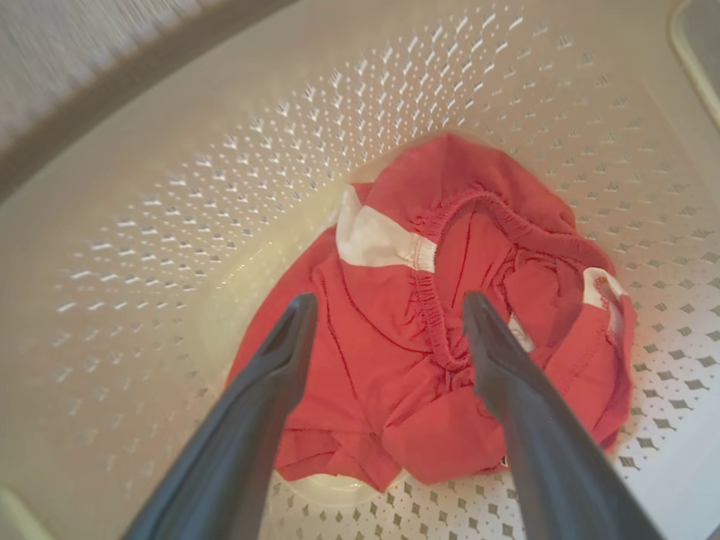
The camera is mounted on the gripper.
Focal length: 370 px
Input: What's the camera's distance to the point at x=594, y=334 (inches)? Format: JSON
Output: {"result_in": 6.8}
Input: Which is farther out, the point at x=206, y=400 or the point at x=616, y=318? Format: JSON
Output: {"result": "point at x=206, y=400"}
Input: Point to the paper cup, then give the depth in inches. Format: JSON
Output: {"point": null, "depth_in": null}
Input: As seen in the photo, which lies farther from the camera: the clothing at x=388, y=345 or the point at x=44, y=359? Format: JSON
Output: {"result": "clothing at x=388, y=345"}
